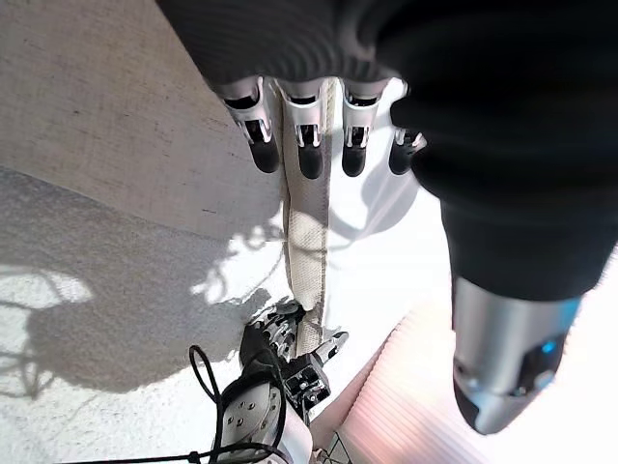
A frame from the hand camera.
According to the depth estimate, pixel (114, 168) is 9 in from the camera.
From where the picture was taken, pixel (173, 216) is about 10 in away.
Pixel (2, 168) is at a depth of 8 in.
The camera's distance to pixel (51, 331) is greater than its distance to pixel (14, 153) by 2 in.
